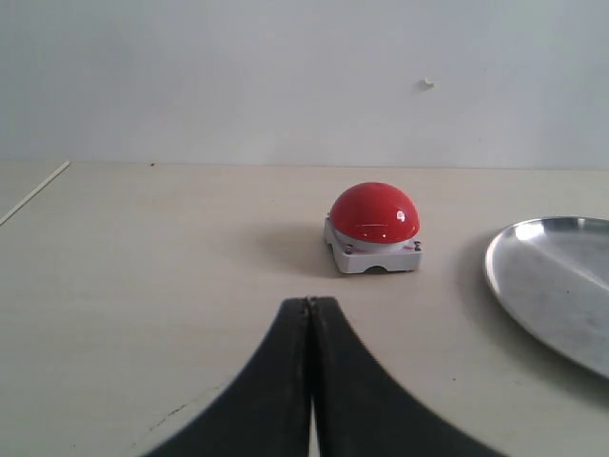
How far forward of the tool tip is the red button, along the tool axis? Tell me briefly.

Still 32.5 centimetres.

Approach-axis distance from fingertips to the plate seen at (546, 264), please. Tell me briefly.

It's 33.2 centimetres.

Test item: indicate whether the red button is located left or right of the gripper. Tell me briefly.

Right, that's it.

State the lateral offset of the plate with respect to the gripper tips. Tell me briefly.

Close to 24.8 centimetres to the right.

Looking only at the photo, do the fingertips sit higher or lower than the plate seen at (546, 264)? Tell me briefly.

The fingertips are lower in the photo.

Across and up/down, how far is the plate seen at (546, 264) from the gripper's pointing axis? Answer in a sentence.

It's 24.8 centimetres to the right and 15.2 centimetres down in the gripper's frame.

